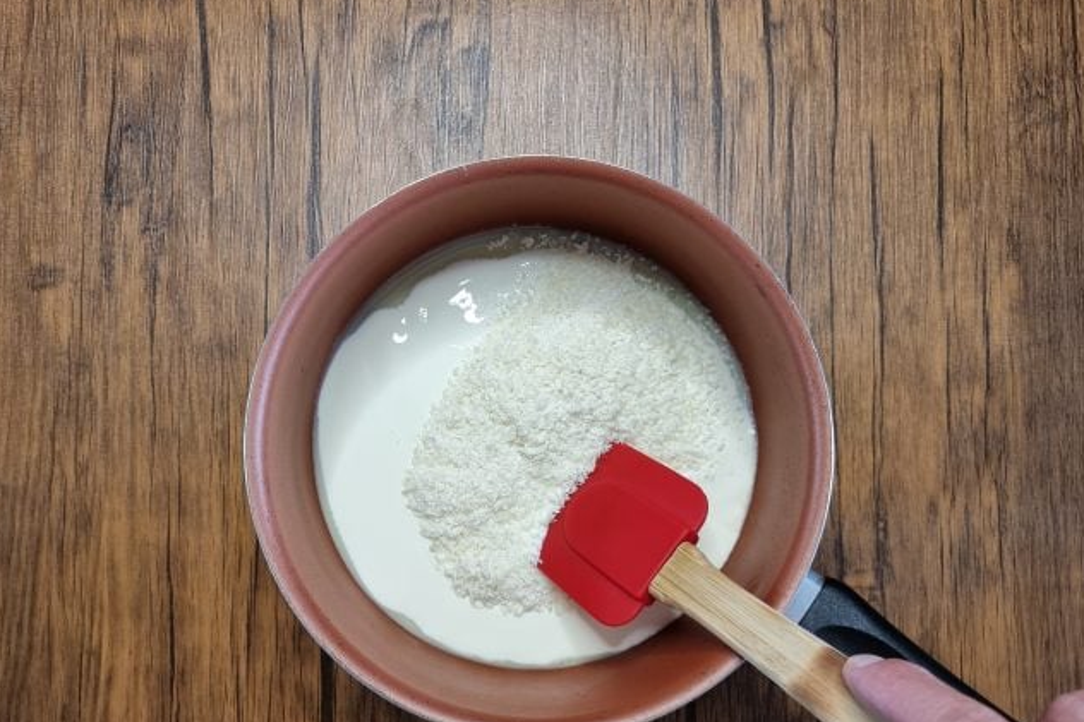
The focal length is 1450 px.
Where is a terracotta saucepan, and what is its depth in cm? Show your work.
Location: (774, 482)
Endpoints: (259, 364), (918, 652)
Size in the image = √((918 - 259)² + (652 - 364)²) = 719 px
Physical size ≈ 21.8 cm
Distance from the camera = focal length × physical size / size in the image = 1450 × 21.8 / 719 = 44.0 cm
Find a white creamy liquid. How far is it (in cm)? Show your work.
Location: (393, 426)
Endpoints: (376, 295), (572, 662)
Size in the image = √((572 - 376)² + (662 - 295)²) = 416 px
Physical size ≈ 13.4 cm
Distance from the camera = focal length × physical size / size in the image = 1450 × 13.4 / 416 = 46.7 cm
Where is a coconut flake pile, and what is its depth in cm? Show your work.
Location: (565, 412)
Endpoints: (434, 556), (678, 285)
Size in the image = √((678 - 434)² + (556 - 285)²) = 365 px
Physical size ≈ 11.5 cm
Distance from the camera = focal length × physical size / size in the image = 1450 × 11.5 / 365 = 45.7 cm
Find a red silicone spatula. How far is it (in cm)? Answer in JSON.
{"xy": [666, 565], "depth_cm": 43.3}
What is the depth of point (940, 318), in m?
0.494
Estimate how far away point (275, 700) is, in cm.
48.4
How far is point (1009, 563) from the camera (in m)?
0.490
